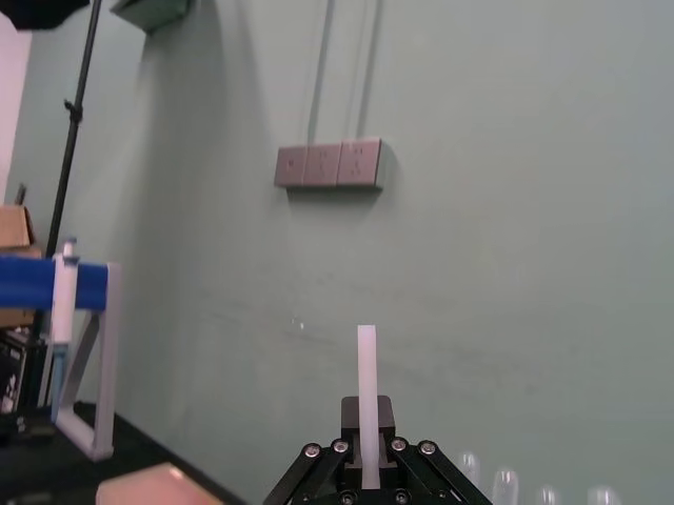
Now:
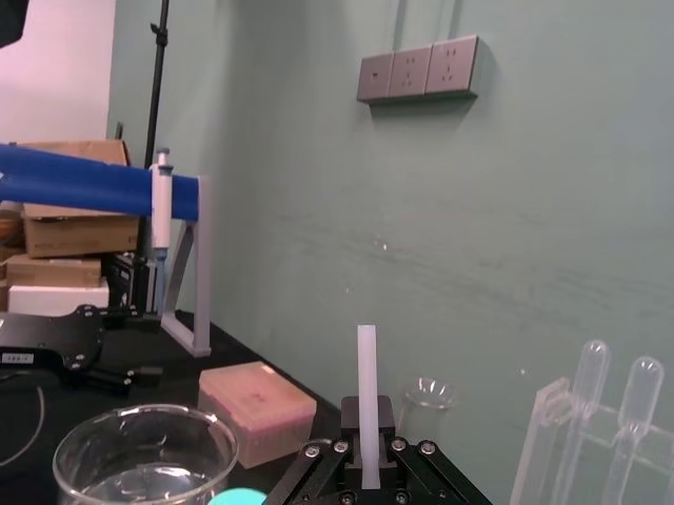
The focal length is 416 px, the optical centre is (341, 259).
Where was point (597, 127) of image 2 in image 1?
[481, 224]
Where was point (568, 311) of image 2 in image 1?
[469, 389]
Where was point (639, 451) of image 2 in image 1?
out of view
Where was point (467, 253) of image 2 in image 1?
[378, 333]
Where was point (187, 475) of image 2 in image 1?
out of view
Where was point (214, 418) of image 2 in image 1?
out of view
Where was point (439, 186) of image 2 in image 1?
[351, 269]
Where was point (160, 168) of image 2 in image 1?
[65, 259]
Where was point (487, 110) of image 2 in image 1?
[391, 203]
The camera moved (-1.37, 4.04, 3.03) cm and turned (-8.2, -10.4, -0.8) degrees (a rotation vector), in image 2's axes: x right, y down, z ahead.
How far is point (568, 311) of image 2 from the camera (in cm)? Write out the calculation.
Same point in image 1: (469, 389)
Lens distortion: small
Without the rotation = (469, 389) rotated by (8.2, 10.4, 0.8) degrees = (550, 335)
Parallax in y = 335 - 311 = 24 px
Pixels from centre = 335 - 259 = 76 px
Depth = (focal length * move down - pixels from centre * move ahead) / parallax = (416 * 4.04 - 76 * 3.03) / 24 = (1680.64 - 230.28) / 24 = 1450.36 / 24 = 60.4 cm
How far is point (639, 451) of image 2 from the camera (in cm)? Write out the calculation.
Same point in image 1: out of view, so can't triangulate
Depth ~ 20.4 cm
